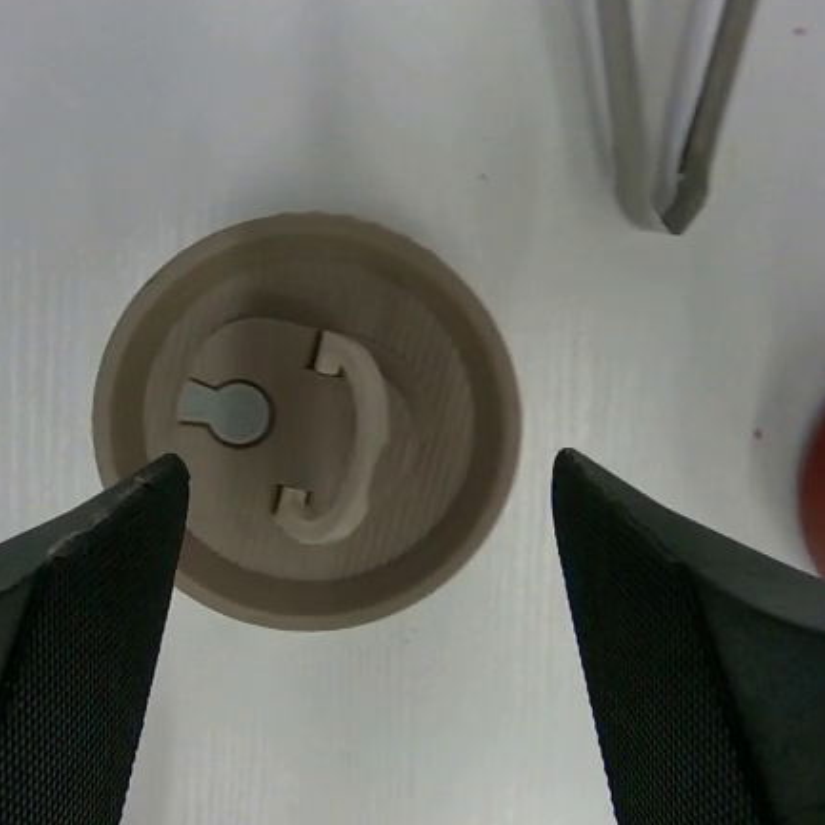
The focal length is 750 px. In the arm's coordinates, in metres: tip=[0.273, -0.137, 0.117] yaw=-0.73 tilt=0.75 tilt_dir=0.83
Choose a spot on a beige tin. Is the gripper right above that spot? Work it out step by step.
Beige tin: at (307, 420)
Spot straight below the gripper: (361, 419)
Offset right in the picture ≈ -0.015 m
Offset up in the picture ≈ 0.000 m
Picture right, in the arm's axes = (cos(yaw), sin(yaw)) = (cos(-0.73), sin(-0.73)) = (0.745, -0.667)
Picture up, in the arm's axes = (-sin(yaw), cos(yaw)) = (0.667, 0.745)
Move = offset right * picture right + offset up * picture up = -0.015 * (0.745, -0.667) + 0.000 * (0.667, 0.745) = (-0.011, 0.010) m
Target = tip + move = (0.273, -0.137) + (-0.011, 0.010) = (0.262, -0.127) m
Length of the move = sqrt((-0.011)^2 + 0.010^2) = 0.015 m
Lined up (within 0.02 m)? 0.015 < 0.02, so yes
